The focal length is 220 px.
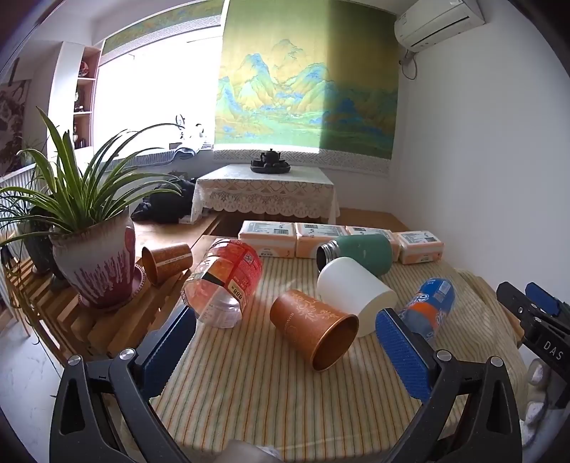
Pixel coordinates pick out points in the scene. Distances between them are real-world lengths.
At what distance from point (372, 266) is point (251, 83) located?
1679 millimetres

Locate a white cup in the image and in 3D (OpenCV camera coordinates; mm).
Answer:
(355, 297), at (83, 69, 250)

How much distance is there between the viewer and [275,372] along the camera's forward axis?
0.20 metres

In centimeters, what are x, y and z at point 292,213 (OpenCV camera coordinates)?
(3.2, -14.1, 111.4)

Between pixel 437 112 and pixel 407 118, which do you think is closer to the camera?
pixel 437 112

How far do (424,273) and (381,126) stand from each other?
1.57 m

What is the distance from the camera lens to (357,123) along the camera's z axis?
4.921ft

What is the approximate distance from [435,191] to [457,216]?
0.27 meters

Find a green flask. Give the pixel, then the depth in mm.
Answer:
(360, 251), 341 mm

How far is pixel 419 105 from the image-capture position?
1192 mm

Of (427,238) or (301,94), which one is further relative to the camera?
(301,94)

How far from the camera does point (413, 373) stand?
0.205ft

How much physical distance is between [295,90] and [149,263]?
162.2 cm

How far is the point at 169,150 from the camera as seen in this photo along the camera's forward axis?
5.136 feet

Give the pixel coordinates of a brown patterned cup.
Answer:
(314, 328)

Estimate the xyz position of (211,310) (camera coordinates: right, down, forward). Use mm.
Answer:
(-89, 83, 243)

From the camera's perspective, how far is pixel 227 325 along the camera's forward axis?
0.25 m

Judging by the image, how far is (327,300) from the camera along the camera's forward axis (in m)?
0.29

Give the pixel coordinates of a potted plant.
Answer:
(94, 264)

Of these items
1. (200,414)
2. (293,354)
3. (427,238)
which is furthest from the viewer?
(427,238)

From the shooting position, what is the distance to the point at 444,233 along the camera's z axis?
1.08 m

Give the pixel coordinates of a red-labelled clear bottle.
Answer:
[223, 281]
